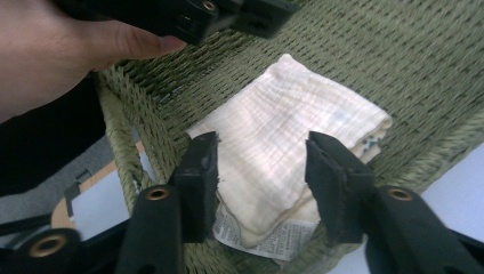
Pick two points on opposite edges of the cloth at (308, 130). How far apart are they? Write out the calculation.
Real size ≈ 14.2 cm
Edges: (220, 200), (357, 93)
Size in the image = √((357 − 220)² + (200 − 93)²) = 174 px
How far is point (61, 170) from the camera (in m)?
1.232
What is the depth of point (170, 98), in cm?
32.2
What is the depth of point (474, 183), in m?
0.178
